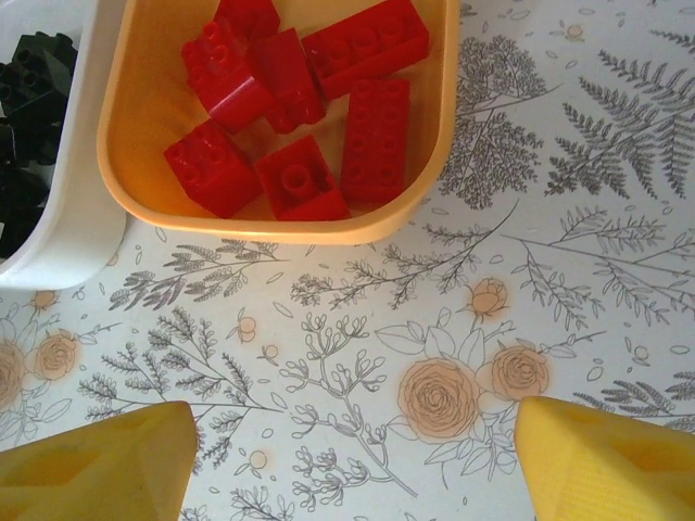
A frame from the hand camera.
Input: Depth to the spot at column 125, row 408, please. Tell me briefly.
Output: 23.4 centimetres or so.
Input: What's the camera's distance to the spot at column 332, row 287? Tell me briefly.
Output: Close to 23.0 centimetres.
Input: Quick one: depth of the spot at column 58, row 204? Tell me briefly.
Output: The spot at column 58, row 204 sits about 19.4 centimetres away.
